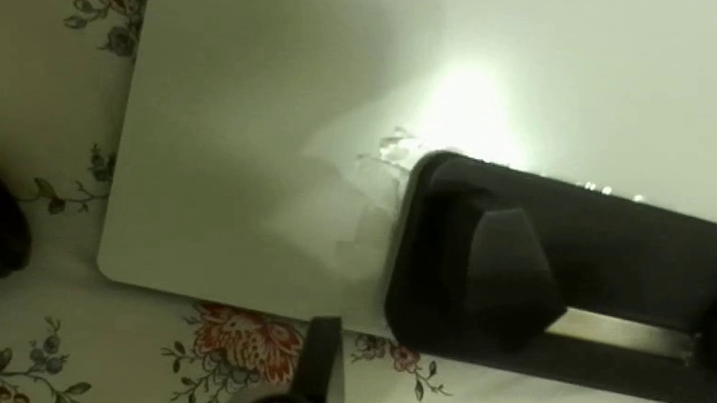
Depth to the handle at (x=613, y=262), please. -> Roughly 8.7 inches.
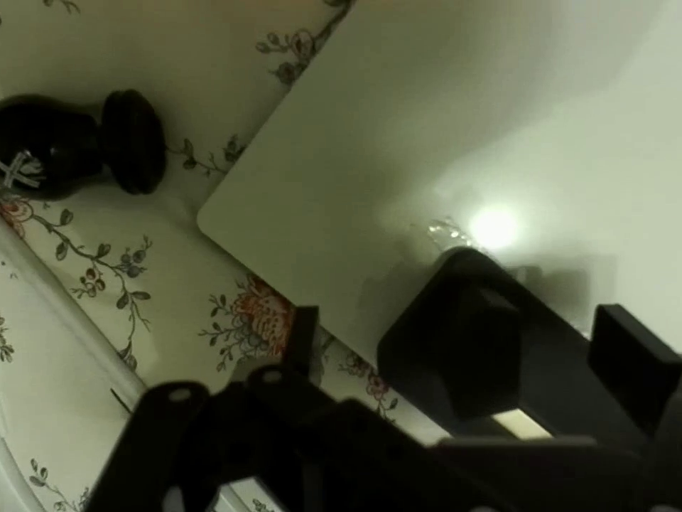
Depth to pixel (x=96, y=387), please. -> Roughly 8.9 inches.
